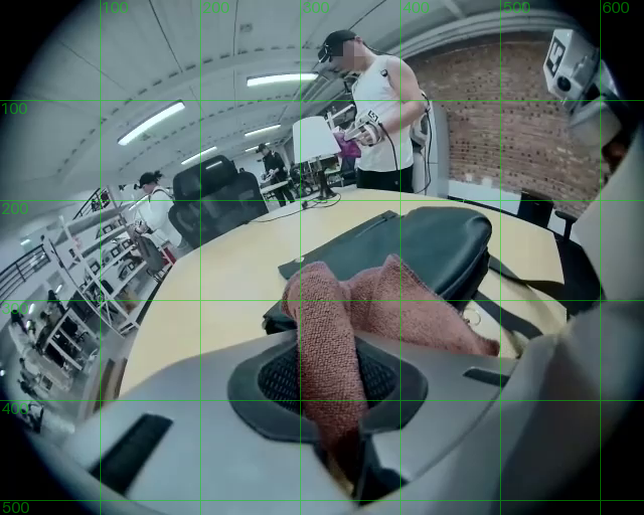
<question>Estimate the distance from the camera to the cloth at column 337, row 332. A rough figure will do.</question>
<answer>approx. 8 centimeters</answer>
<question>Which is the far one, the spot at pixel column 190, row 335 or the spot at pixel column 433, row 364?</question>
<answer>the spot at pixel column 190, row 335</answer>
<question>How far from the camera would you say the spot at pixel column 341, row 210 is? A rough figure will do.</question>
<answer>approx. 51 centimeters</answer>
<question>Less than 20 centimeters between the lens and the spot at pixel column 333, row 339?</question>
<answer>yes</answer>
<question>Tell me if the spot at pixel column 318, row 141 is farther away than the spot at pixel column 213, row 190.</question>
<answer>no</answer>
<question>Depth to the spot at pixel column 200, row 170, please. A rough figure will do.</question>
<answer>approx. 62 centimeters</answer>
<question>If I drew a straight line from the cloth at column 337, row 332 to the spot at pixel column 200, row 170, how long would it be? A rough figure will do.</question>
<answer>approx. 98 centimeters</answer>
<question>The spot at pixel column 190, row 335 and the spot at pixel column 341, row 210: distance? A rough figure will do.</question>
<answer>approx. 53 centimeters</answer>
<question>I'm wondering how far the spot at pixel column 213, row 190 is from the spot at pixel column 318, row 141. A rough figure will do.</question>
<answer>approx. 60 centimeters</answer>
